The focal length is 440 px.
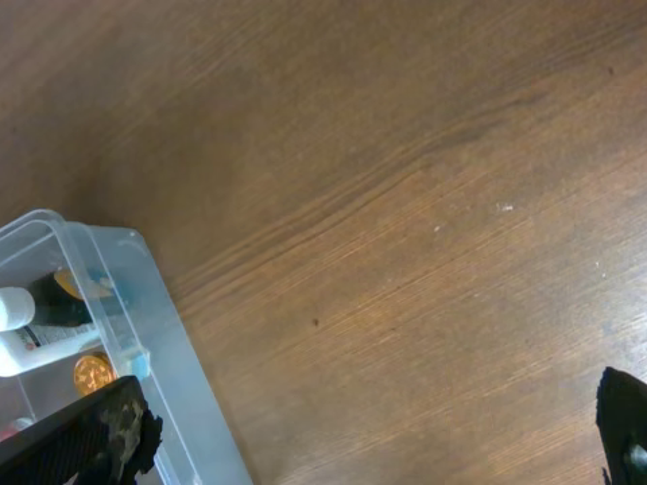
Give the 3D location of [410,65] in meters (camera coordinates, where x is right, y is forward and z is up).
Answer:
(0.070, 0.346, 0.143)

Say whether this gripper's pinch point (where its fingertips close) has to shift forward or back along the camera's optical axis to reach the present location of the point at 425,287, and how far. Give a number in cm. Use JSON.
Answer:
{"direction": "forward", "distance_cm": 25.5}

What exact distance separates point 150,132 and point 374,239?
9.10 inches

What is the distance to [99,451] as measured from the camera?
0.08 m

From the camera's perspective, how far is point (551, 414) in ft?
1.07

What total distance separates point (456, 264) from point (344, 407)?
15.4 cm

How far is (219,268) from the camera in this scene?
40.0cm

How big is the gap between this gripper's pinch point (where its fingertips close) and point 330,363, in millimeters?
288

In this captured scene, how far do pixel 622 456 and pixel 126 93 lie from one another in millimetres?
456

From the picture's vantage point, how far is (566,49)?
313 millimetres

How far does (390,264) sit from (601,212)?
165 millimetres

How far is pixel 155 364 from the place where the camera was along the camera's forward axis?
35.8 centimetres

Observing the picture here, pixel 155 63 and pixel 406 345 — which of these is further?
pixel 155 63

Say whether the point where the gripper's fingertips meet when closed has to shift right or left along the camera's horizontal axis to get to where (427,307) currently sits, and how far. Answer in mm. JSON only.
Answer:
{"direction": "right", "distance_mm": 78}

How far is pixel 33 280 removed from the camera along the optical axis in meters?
0.38

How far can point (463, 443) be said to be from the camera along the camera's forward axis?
346mm

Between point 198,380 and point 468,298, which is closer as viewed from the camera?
point 468,298

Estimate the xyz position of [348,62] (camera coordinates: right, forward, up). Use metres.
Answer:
(0.021, 0.360, 0.149)

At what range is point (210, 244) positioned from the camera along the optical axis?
402 mm

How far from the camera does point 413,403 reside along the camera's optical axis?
0.36 meters

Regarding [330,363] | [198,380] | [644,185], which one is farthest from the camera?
[198,380]

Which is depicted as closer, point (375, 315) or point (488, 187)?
point (488, 187)

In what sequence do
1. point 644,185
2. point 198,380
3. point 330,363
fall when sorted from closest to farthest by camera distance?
1. point 644,185
2. point 330,363
3. point 198,380

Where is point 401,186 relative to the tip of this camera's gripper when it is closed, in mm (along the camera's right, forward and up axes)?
(57, 257, 80)

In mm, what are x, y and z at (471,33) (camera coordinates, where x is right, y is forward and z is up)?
(116, 332, 164)

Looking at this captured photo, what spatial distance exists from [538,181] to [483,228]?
0.05 m

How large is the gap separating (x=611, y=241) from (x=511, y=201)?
3.08 inches
